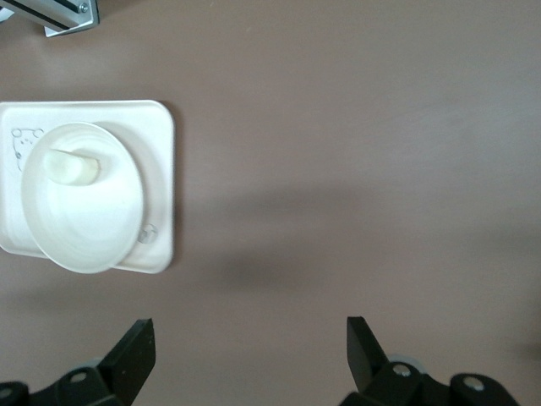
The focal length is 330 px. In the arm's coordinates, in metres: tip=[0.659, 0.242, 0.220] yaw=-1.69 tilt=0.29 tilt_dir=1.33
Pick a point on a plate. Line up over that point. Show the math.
Plate: at (85, 227)
Going straight down, the gripper lands at: (316, 241)
Gap right in the picture ~ -0.321 m
Gap up in the picture ~ 0.007 m
Picture right, in the arm's axes = (cos(yaw), sin(yaw)) = (cos(-1.69), sin(-1.69)) = (-0.119, -0.993)
Picture up, in the arm's axes = (-sin(yaw), cos(yaw)) = (0.993, -0.119)
Move = gap right * picture right + gap up * picture up = -0.321 * (-0.119, -0.993) + 0.007 * (0.993, -0.119) = (0.045, 0.318) m
New position = tip + move = (0.659, 0.242) + (0.045, 0.318) = (0.704, 0.560) m
Length of the move = sqrt(0.045**2 + 0.318**2) = 0.321 m
Lined up before moving (within 0.02 m)? 0.321 >= 0.02, so no
